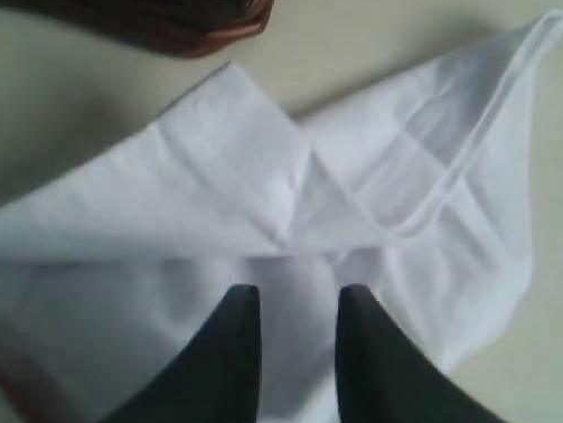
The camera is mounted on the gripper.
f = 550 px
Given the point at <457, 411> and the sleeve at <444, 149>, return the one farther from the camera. The sleeve at <444, 149>
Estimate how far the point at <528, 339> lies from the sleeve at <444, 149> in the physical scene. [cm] 6.8 cm
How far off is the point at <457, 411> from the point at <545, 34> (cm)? 17.5 cm
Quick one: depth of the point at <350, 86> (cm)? 19.7 cm
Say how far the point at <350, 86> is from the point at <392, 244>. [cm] 5.9 cm
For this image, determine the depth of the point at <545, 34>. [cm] 20.1 cm
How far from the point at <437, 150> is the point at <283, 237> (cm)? 6.3 cm
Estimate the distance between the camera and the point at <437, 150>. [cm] 19.0 cm
